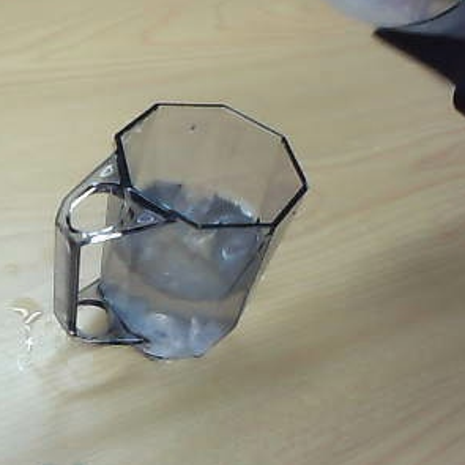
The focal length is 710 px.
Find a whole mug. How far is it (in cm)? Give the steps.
Location: (200, 182)
Endpoints: (106, 342), (231, 107)
Size in pixels = sqrt((231 - 106)**2 + (342 - 107)**2) = 266 px
Real size ~ 13.0 cm
Distance = focal length * real size / size in pixels = 710 * 13.0 / 266 = 34.7 cm
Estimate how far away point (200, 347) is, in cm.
35.2
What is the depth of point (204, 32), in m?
0.592
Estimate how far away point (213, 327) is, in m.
0.341
